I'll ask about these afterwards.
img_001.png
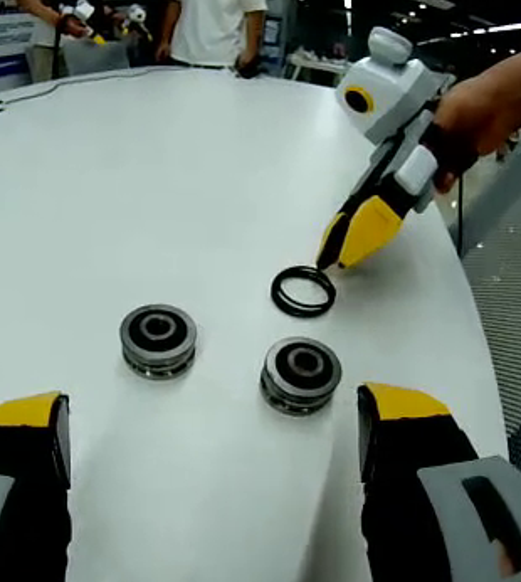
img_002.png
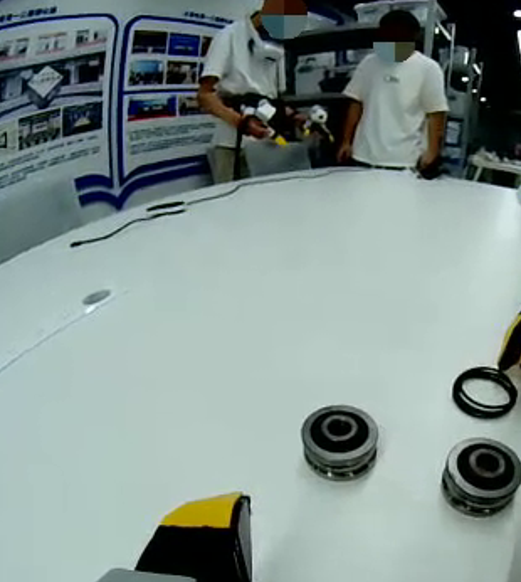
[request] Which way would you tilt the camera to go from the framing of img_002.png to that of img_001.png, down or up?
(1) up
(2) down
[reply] 2
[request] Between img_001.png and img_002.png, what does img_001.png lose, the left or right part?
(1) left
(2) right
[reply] 1
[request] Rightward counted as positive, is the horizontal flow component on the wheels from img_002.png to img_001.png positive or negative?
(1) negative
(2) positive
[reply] 1
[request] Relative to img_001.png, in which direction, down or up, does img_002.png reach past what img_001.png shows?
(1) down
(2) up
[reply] 2
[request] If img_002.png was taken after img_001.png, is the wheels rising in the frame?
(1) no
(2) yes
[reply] 1
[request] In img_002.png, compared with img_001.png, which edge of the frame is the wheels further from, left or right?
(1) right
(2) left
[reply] 2
